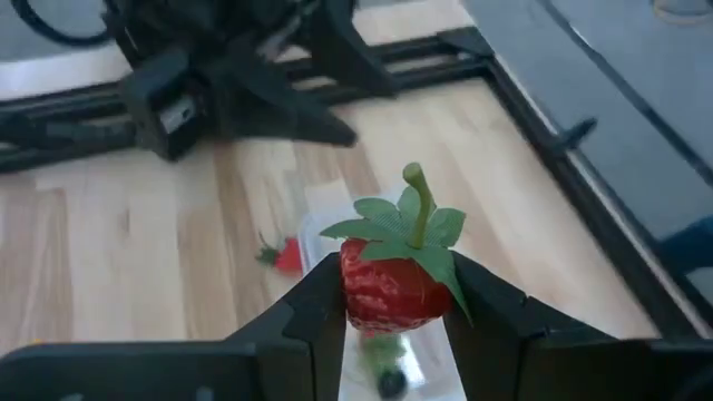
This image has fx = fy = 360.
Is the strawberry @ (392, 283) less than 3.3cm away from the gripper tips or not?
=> yes
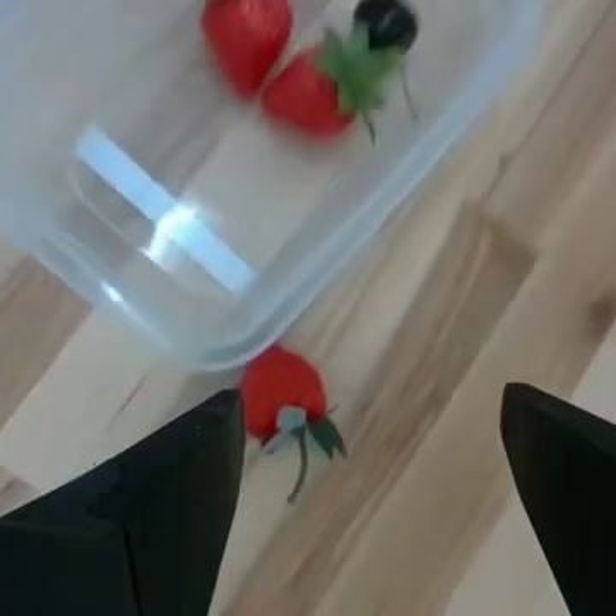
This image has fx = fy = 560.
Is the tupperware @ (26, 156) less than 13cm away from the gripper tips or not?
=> no
